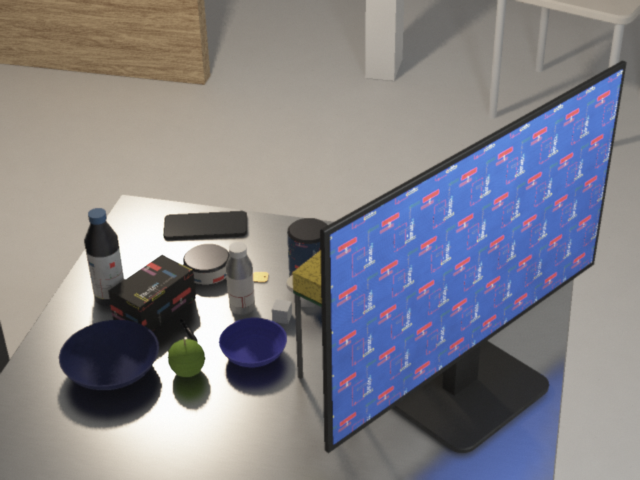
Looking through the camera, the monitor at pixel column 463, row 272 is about 159 cm away.
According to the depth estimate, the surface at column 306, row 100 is 387 cm from the camera.
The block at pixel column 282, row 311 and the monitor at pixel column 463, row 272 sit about 41 cm from each other.
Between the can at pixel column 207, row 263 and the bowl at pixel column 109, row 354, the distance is 25 cm.
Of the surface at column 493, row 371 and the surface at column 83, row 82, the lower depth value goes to the surface at column 493, row 371.
